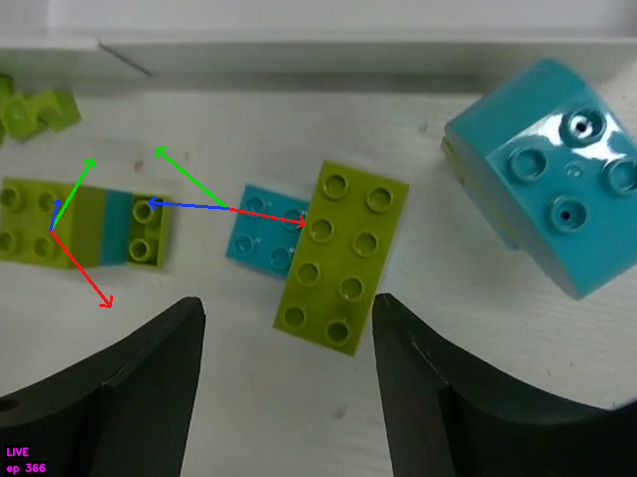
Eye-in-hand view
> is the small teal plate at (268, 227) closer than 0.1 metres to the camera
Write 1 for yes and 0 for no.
0
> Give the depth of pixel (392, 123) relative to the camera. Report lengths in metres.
about 0.216 metres
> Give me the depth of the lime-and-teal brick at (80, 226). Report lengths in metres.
about 0.187 metres
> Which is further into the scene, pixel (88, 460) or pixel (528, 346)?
pixel (528, 346)
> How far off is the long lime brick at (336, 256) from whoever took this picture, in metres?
about 0.182 metres
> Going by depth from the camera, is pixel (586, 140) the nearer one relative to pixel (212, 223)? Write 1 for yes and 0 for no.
1
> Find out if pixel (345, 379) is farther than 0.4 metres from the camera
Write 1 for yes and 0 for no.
0
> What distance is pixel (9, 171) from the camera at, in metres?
about 0.253 metres
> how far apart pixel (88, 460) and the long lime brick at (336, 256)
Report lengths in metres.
about 0.121 metres
